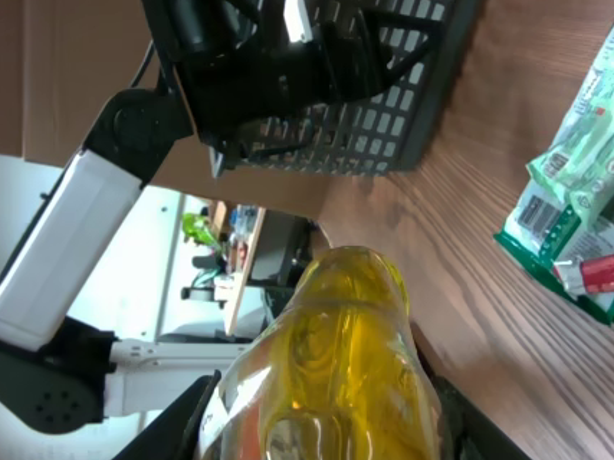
Q1. What's the distance to point (256, 140) from the camera position?
A1. 0.555 metres

Q2. Guess how far point (89, 22) is from the lens.
A2. 0.729 metres

Q3. Tell me how far into the scene point (88, 374) sits, measured from the camera.
A3. 0.418 metres

Q4. Between point (88, 374) and point (256, 140), how far is it?
A4. 0.303 metres

Q5. How far is point (527, 95) from me, looking through this camera?
A5. 0.475 metres

Q6. which is nearer, point (502, 426) or point (212, 38)
A6. point (212, 38)

Q7. Depth reading at point (585, 262)?
A7. 0.350 metres

Q8. Determine the distance from point (89, 22) to point (502, 426).
A8. 0.787 metres

